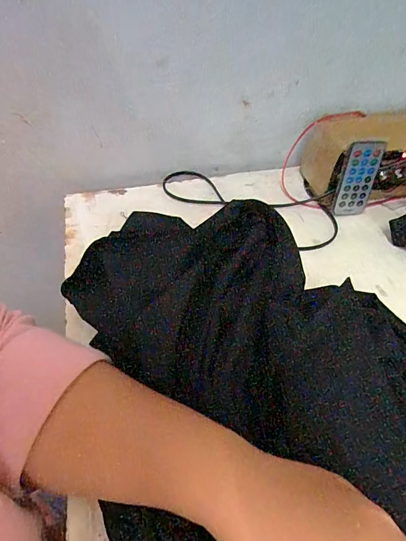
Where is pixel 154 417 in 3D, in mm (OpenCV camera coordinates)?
(-30, 92, 229)

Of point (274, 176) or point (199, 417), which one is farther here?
point (274, 176)

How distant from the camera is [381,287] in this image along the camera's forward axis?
0.367 m

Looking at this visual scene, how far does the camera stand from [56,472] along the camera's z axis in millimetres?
221

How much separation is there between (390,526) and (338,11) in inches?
16.92

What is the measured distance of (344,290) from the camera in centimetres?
31.5

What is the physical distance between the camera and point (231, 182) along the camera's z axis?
0.466m

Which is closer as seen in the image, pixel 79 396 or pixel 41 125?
pixel 79 396

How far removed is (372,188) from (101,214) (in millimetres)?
320

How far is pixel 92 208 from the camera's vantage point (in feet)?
1.415

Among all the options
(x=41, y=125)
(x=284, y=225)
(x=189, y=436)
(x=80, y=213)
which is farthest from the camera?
(x=80, y=213)

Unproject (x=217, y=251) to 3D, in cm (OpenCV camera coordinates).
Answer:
(1.3, -1.7, 31.2)

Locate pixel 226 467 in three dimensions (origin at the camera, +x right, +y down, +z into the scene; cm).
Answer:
(1.4, 11.6, 21.4)

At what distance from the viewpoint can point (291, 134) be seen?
0.488 meters

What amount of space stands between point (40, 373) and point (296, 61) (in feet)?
1.273

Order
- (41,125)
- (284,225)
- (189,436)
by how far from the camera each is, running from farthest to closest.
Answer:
(41,125) > (284,225) > (189,436)

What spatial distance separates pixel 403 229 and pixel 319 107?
0.185 metres

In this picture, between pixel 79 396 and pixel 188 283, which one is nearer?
pixel 79 396

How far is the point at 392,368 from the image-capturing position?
1.013ft

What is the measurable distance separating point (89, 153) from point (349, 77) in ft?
1.067

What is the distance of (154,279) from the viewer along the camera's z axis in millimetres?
315

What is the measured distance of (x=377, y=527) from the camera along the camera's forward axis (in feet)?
0.598

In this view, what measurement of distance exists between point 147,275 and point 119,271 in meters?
0.024
